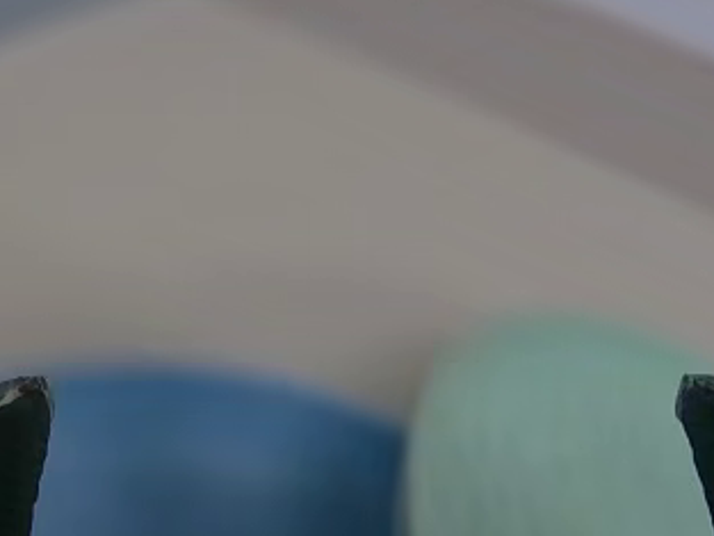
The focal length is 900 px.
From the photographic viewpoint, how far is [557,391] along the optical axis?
25.6 centimetres

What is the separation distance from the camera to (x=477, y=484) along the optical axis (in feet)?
0.705

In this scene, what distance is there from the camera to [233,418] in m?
0.214

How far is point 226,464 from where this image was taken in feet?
0.675

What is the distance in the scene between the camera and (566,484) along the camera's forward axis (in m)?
0.228

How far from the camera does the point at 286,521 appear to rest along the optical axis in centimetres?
20.0
